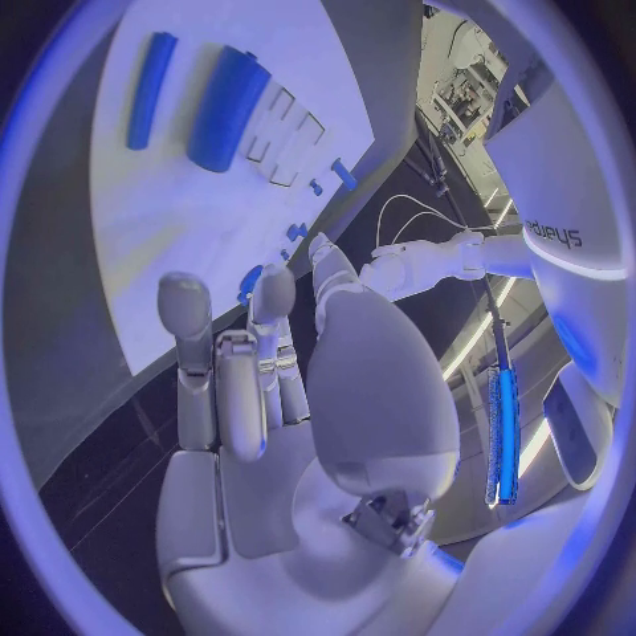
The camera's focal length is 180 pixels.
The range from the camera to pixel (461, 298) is 82 cm.
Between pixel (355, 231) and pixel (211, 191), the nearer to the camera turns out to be pixel (211, 191).
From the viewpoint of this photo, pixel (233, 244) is 22 cm away.
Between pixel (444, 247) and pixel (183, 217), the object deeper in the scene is pixel (444, 247).
